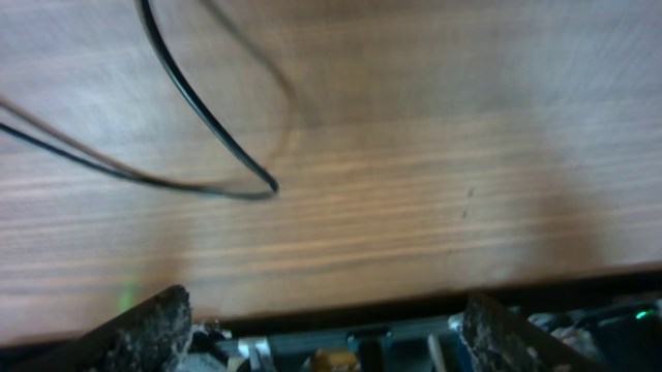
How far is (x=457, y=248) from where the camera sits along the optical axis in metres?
0.250

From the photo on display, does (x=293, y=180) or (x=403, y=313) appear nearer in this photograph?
(x=293, y=180)

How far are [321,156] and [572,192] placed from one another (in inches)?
6.40

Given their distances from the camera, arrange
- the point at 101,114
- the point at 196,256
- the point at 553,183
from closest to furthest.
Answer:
the point at 101,114 → the point at 553,183 → the point at 196,256

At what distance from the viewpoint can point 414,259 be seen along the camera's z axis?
26.0 centimetres

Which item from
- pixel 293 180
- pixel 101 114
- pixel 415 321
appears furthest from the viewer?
pixel 415 321

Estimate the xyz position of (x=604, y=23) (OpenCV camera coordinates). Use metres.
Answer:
(0.102, -0.061, 0.123)

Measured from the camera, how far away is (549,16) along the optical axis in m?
0.120

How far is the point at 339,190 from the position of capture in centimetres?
18.6

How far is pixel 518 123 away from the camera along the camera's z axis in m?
0.158

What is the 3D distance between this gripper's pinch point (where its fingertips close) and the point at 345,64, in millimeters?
87

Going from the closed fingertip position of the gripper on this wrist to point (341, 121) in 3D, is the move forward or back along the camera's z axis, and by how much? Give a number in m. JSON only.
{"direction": "forward", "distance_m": 0.053}

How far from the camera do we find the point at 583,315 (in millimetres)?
314

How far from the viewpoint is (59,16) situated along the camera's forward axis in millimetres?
105

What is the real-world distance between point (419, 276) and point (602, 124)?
0.170m

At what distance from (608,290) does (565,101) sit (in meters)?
0.264

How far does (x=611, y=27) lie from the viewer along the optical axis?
0.411ft

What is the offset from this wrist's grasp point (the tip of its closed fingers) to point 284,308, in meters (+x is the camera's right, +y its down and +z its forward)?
(-0.042, 0.079, 0.216)

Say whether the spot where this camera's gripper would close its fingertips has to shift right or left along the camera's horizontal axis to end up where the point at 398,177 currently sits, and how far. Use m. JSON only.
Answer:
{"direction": "right", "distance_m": 0.037}

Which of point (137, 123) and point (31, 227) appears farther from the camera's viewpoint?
point (31, 227)

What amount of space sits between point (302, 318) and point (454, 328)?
146 millimetres

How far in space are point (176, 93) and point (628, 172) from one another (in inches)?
9.71

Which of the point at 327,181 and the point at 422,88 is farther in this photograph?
the point at 327,181

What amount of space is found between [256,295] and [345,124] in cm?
19.2

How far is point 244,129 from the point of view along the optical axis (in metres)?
0.147

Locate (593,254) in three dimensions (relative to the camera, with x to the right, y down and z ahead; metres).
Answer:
(0.222, 0.058, 0.282)

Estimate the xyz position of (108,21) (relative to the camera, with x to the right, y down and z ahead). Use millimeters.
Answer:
(-72, -54, 108)
